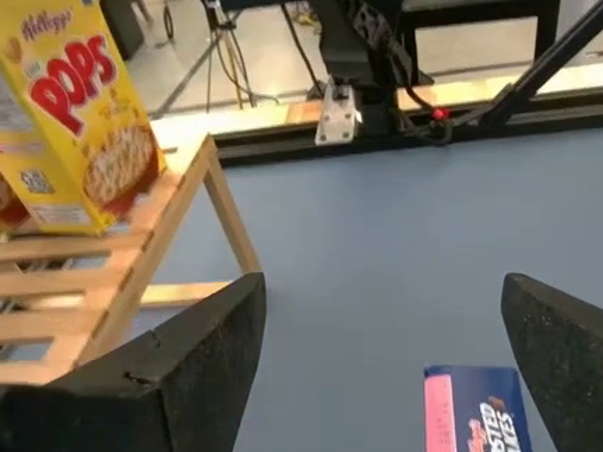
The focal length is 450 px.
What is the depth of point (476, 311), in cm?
37.1
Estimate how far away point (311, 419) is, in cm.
32.1
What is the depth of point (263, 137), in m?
0.640
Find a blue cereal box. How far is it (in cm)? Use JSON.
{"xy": [475, 417], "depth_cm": 17.8}
